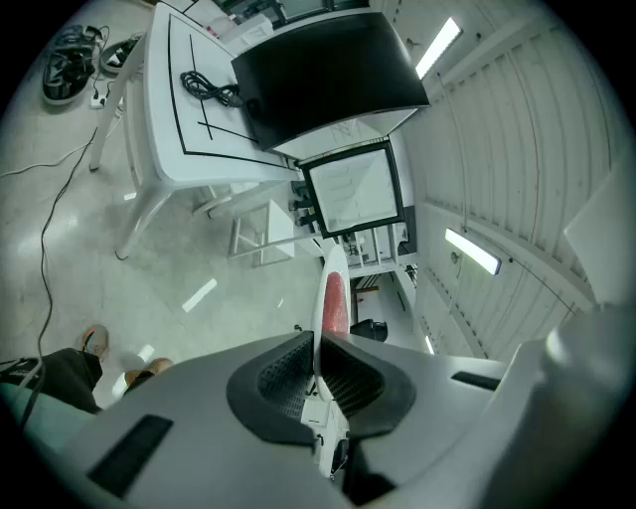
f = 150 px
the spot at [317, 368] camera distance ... 9.8 centimeters
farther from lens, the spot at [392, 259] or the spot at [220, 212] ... The spot at [392, 259]
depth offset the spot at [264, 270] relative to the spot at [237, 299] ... 42.4 centimeters
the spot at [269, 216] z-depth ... 104.0 centimeters
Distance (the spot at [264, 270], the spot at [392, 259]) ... 302.1 centimeters
